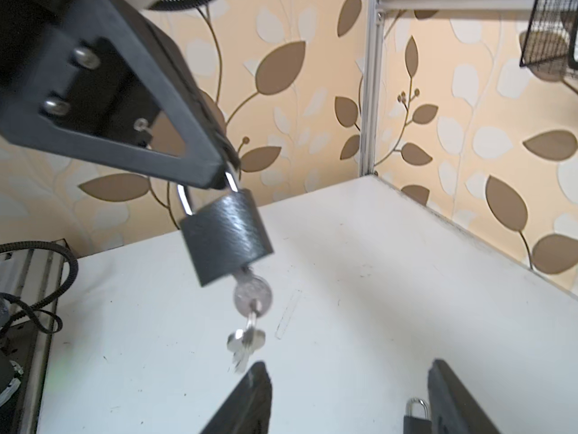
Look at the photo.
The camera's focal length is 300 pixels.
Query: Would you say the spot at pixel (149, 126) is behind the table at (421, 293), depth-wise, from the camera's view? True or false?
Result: False.
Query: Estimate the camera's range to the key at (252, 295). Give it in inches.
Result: ~5.2 in.
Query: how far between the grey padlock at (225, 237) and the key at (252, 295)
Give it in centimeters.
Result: ~2.5 cm.
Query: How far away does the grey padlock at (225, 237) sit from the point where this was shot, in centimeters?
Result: ~12.9 cm.
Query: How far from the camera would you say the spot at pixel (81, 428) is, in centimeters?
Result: ~38.7 cm.
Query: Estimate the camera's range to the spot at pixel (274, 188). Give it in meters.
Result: ~0.840 m.
